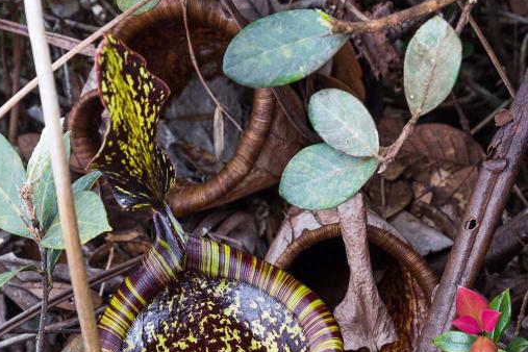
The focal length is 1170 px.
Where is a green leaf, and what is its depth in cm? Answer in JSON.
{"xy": [281, 48], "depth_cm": 41.3}
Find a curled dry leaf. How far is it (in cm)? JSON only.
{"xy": [361, 287], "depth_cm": 51.1}
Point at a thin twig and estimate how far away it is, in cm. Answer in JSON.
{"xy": [40, 329], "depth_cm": 44.8}
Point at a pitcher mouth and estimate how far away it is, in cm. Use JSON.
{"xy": [216, 348], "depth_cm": 47.8}
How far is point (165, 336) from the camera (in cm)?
46.0
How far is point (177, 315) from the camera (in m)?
0.462
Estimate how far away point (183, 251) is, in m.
0.448
